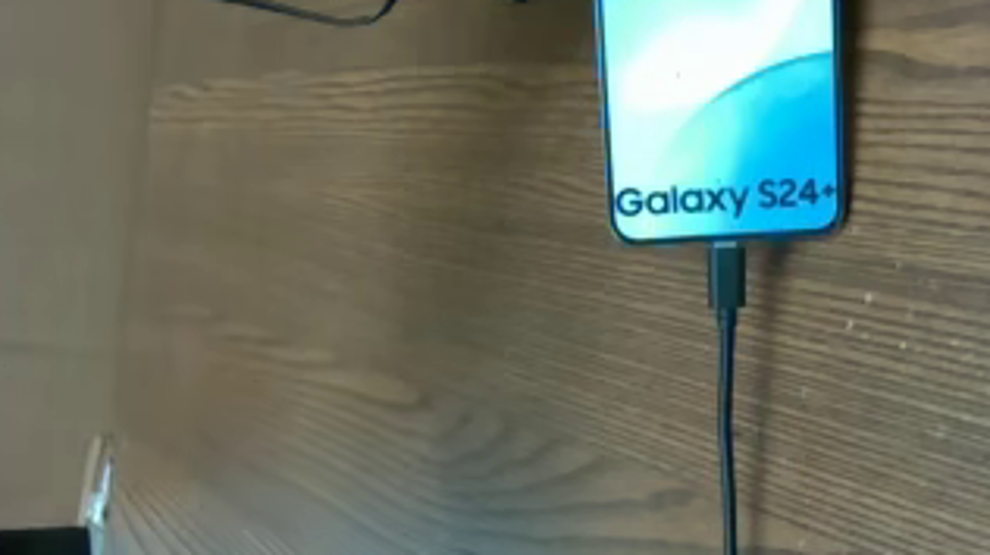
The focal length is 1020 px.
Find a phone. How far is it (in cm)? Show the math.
Location: (719, 29)
Opposite edges: (601, 12), (839, 3)
Size in pixels = √((839 − 601)² + (12 − 3)²) = 238 px
True size ≈ 7.4 cm
Distance from the camera = focal length × true size ÷ size in pixels = 1020 × 7.4 ÷ 238 = 31.7 cm
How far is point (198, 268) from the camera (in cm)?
74.0
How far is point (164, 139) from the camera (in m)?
0.81
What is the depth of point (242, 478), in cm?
66.3
